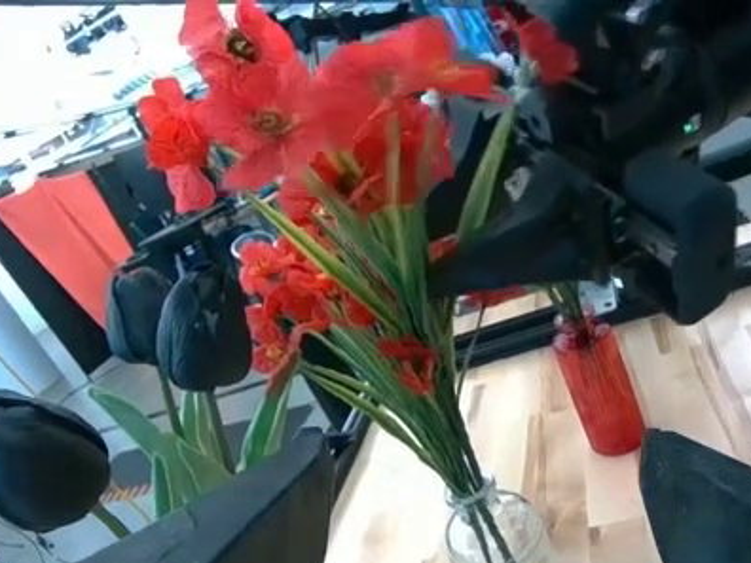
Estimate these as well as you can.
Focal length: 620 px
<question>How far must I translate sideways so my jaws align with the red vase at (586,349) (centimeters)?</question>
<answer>10.3cm right</answer>
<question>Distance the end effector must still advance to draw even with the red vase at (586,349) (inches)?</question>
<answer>13.3in</answer>
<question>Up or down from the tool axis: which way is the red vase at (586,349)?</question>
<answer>down</answer>
